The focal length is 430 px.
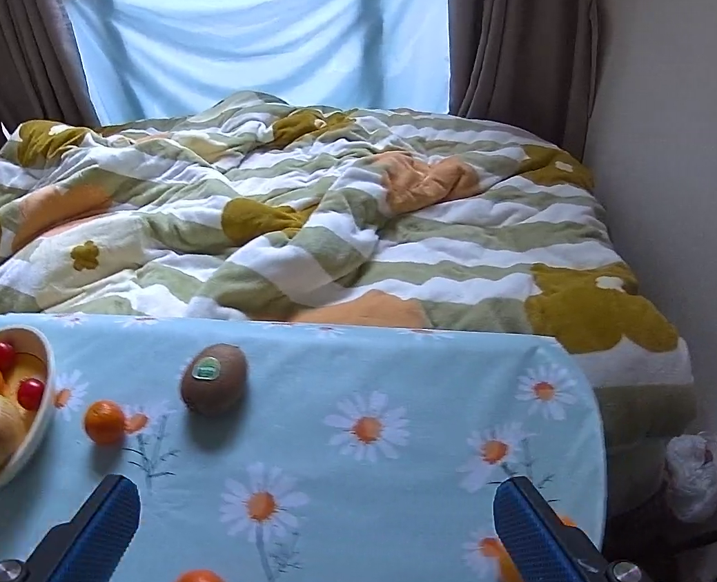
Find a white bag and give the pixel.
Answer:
(695,467)

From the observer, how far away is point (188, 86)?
53.64 inches

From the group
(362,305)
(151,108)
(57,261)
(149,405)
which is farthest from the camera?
(151,108)

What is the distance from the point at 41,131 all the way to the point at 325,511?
125.4 cm

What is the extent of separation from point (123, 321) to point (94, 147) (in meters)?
0.715

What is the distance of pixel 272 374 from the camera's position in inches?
13.54

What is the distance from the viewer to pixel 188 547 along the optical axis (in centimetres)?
23.7

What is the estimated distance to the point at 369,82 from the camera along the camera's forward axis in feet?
4.493

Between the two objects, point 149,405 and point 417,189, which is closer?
point 149,405

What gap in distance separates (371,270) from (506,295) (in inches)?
9.23

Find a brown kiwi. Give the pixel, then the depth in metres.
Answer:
(214, 377), 0.301 metres

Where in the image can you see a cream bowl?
[45, 367]

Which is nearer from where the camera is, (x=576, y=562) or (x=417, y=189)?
(x=576, y=562)

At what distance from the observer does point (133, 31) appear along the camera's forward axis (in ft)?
3.881

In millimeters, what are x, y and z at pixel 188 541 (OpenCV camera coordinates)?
(-117, 172, 240)

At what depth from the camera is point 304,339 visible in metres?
0.372

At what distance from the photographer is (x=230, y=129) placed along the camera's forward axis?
3.548ft

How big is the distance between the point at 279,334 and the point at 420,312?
0.265 m

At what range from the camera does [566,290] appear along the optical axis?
0.558m

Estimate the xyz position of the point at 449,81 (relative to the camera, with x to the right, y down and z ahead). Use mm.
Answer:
(310, -701, 1262)
